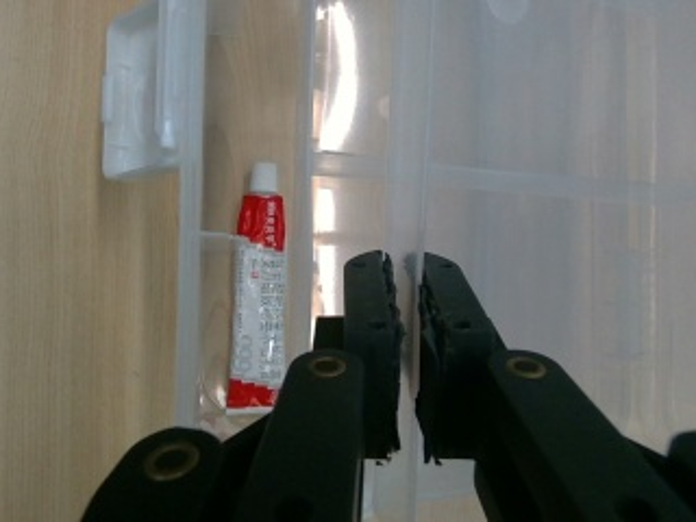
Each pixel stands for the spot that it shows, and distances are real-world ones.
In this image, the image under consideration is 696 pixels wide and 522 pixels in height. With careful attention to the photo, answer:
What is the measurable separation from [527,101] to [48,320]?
9.73 inches

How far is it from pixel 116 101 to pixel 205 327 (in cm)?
11.9

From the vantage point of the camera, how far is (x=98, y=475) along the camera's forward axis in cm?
23.9

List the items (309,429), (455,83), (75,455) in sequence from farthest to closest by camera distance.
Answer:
(75,455), (455,83), (309,429)

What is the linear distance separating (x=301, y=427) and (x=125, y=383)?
21.8cm

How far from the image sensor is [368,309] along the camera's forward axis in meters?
0.09

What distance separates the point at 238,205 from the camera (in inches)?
10.25

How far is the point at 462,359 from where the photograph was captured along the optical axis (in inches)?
3.06

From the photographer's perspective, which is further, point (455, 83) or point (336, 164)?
point (336, 164)

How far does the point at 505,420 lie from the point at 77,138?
0.26 metres

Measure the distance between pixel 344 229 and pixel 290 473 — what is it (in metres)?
0.22

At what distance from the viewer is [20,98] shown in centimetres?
23.7

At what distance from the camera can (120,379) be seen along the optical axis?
9.61 inches

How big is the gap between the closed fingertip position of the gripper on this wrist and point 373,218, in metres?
0.16

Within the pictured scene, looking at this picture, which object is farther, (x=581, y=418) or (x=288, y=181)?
(x=288, y=181)

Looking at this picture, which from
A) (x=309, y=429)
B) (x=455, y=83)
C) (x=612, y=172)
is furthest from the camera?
(x=612, y=172)

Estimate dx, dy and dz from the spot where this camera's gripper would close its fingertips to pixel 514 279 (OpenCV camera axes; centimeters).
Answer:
(5.9, 0.1, 8.4)

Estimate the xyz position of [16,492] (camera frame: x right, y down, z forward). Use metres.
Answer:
(-0.160, 0.112, 0.229)

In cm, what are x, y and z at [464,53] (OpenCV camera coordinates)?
(4.7, -8.4, 19.0)

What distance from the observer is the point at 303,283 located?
0.892ft

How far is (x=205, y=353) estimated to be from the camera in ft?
0.83

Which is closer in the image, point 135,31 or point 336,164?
point 135,31

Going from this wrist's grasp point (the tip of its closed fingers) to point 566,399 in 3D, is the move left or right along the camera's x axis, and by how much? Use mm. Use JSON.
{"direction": "right", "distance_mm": 20}

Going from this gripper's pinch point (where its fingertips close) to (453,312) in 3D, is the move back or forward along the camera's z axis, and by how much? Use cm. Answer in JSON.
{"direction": "back", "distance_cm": 2.8}

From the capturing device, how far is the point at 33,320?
234mm

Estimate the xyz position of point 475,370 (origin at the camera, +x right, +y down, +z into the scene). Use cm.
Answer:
(2.1, 1.8, 7.8)

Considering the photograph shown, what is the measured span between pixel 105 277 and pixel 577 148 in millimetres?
236
